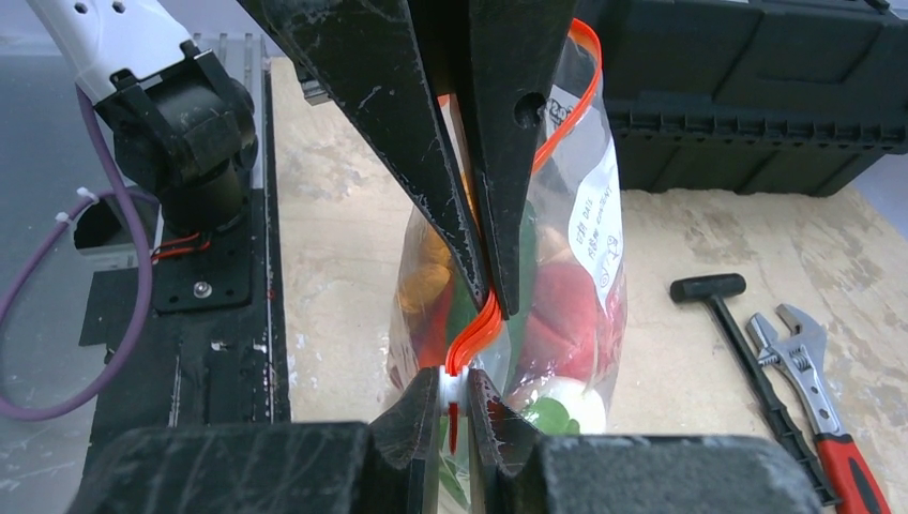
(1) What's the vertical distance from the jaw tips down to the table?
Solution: approx. 20.8 centimetres
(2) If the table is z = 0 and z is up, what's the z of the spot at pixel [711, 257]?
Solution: approx. 0.0 centimetres
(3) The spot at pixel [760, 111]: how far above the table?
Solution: approx. 12.5 centimetres
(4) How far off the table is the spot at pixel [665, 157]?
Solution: approx. 6.1 centimetres
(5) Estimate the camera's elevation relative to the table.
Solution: approx. 34.6 centimetres
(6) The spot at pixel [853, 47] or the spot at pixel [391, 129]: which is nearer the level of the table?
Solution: the spot at pixel [853, 47]
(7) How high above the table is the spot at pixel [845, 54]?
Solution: approx. 18.0 centimetres
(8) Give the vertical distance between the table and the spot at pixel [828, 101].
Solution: approx. 14.0 centimetres
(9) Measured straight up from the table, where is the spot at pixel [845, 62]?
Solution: approx. 17.4 centimetres
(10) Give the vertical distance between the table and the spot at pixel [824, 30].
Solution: approx. 19.7 centimetres
